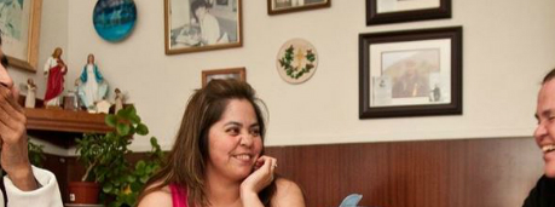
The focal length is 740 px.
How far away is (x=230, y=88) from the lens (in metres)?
2.27

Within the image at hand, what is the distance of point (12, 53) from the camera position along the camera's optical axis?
3503mm

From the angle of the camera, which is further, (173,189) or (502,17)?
(502,17)

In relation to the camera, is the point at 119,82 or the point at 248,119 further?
the point at 119,82

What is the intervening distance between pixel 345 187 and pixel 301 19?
0.83m

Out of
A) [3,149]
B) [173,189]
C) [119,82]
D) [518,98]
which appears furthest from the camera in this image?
[119,82]

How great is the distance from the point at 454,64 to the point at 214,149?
1.45m

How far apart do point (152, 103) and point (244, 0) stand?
0.73 meters

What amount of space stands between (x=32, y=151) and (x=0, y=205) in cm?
193

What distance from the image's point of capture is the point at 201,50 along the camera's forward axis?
3.78m

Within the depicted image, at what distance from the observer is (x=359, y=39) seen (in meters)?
3.44

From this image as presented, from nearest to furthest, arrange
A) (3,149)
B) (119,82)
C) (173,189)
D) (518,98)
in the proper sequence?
(3,149) → (173,189) → (518,98) → (119,82)

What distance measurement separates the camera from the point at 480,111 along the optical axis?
322 centimetres

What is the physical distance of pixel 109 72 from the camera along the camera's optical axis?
4.00 metres

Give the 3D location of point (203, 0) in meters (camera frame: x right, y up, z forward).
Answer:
(-0.38, 0.52, 3.80)

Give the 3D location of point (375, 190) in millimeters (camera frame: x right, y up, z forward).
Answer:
(451, -400, 3376)

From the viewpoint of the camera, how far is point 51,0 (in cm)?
394

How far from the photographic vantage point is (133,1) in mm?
3959

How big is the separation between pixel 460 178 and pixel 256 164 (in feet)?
4.35

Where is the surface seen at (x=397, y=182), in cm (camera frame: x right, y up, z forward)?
(54, -36, 334)

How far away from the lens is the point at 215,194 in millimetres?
2237

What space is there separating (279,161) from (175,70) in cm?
75
